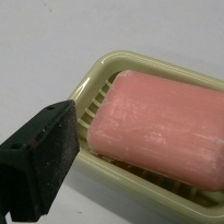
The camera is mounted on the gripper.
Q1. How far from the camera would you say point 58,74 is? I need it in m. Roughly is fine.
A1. 0.22 m.

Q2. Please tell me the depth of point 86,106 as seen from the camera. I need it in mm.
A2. 168 mm.

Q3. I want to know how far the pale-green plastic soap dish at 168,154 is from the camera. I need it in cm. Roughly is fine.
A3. 12 cm.

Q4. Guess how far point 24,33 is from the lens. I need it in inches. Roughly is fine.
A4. 10 in.

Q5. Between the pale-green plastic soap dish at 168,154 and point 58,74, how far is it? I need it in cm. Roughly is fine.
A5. 14 cm.

